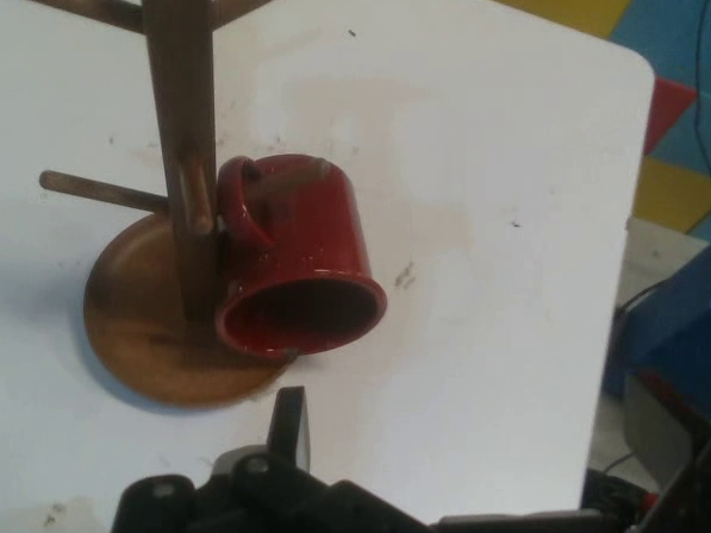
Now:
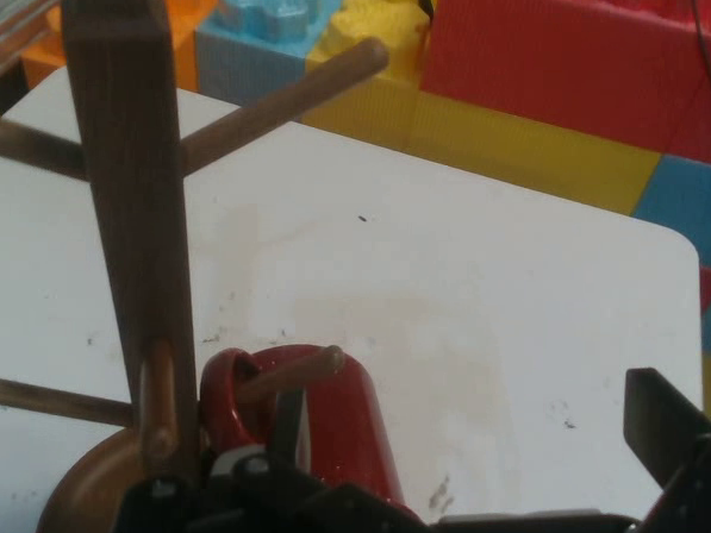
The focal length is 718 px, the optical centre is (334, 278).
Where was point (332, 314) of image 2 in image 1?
[322, 124]
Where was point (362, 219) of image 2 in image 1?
[352, 34]
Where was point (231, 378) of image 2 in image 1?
[241, 181]
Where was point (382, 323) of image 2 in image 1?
[366, 133]
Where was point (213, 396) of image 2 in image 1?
[227, 195]
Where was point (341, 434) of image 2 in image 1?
[325, 226]
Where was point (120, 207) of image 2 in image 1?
[167, 54]
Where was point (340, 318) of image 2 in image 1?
[328, 128]
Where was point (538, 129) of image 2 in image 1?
out of view
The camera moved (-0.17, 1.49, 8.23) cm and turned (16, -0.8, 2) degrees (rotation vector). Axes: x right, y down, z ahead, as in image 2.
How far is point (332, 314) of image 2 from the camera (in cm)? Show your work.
Same point in image 1: (322, 124)
Lens distortion: small
With the camera's turn undone = (322, 124) rotated by (-16, 0.8, -2) degrees = (330, 327)
Disparity in y = 327 − 314 = 13 px
Pixels from centre = 327 − 278 = 49 px
Depth = (focal length × move down − pixels from centre × move ahead) / disparity = (718 × 1.49 − 49 × 8.23) / 13 = (1069.82 − 403.27) / 13 = 666.55 / 13 = 51.3 cm
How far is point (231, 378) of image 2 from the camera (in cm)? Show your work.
Same point in image 1: (241, 181)
Lens distortion: small
With the camera's turn undone = (241, 181) rotated by (-16, 0.8, -2) degrees = (251, 386)
Disparity in x = 251 − 231 = 20 px
Pixels from centre = 251 − 334 = -83 px
Depth = (focal length × move right − pixels from centre × move ahead) / disparity = (718 × (-0.17) − (-83) × 8.23) / 20 = (-122.06 − (-683.09)) / 20 = 561.03 / 20 = 28.1 cm
